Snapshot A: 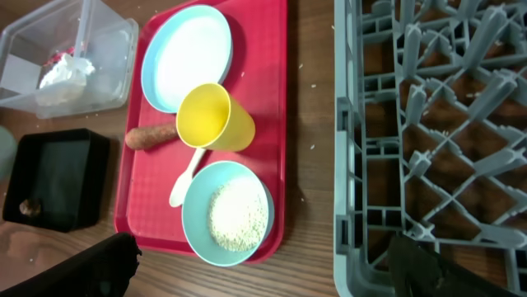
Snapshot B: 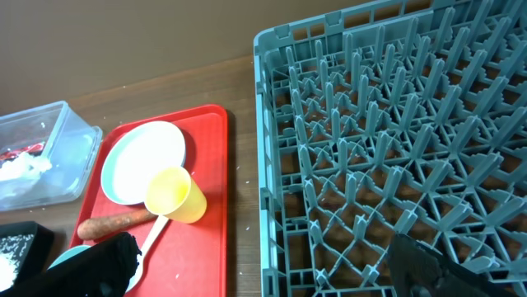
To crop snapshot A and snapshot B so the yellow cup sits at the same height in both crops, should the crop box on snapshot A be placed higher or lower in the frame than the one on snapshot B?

higher

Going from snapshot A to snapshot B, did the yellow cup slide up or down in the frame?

down

